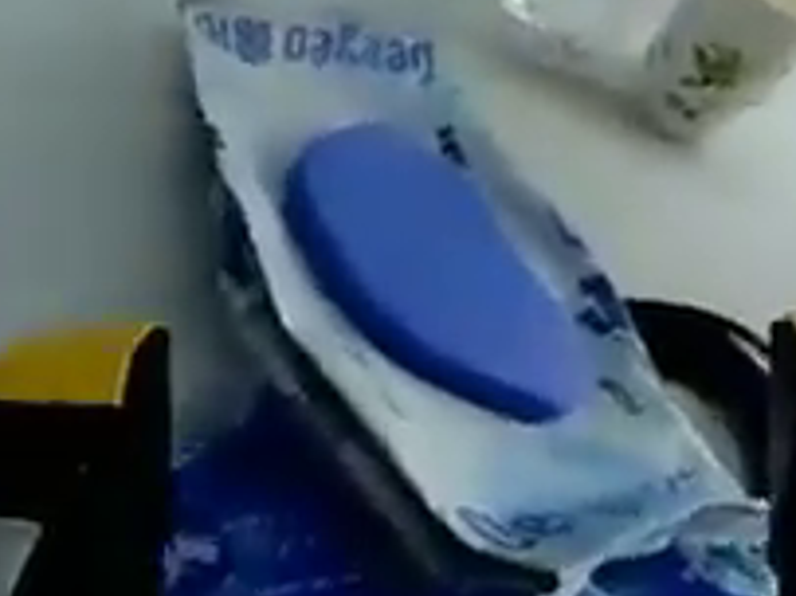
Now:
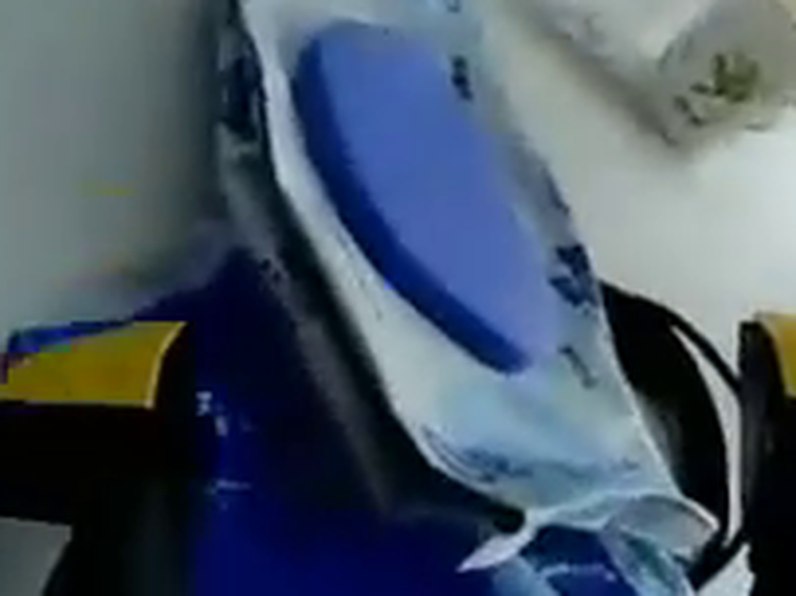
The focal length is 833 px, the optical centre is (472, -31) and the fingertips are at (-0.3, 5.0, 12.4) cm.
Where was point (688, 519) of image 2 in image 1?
[750, 518]
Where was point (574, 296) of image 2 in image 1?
[602, 325]
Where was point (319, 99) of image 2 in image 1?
[311, 218]
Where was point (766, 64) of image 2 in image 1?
[745, 46]
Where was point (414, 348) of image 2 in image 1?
[445, 433]
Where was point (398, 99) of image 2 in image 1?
[388, 191]
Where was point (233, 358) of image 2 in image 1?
[291, 473]
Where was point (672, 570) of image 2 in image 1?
[751, 561]
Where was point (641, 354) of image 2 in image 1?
[687, 356]
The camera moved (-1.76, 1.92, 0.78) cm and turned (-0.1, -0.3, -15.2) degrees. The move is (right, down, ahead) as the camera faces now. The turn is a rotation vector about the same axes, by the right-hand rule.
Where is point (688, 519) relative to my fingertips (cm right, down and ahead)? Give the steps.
Match in image 1: (750, 518)
Lens distortion: too large to triangulate
Depth ≈ 14.9 cm
Right of the camera ≈ 4.7 cm
Down from the camera ≈ 12.1 cm
From the fingertips = (right, down, depth) - fingertips = (4.7, 12.1, 14.9) - (-0.3, 5.0, 12.4) = (5.0, 7.1, 2.5) cm
Between the fingers? no
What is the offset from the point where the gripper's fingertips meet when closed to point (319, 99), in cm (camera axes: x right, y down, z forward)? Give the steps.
Match in image 1: (311, 218)
Lens distortion: too large to triangulate
Depth ≈ 18.4 cm
Right of the camera = (x - centre x) * depth / focal length = (319 - 472) * 18.4 / 833 = -3.4 cm
Down from the camera = (y - centre y) * depth / focal length = (99 - (-31)) * 18.4 / 833 = 2.9 cm
From the fingertips = (right, down, depth) - fingertips = (-3.4, 2.9, 18.4) - (-0.3, 5.0, 12.4) = (-3.1, -2.1, 6.0) cm
Between the fingers? no
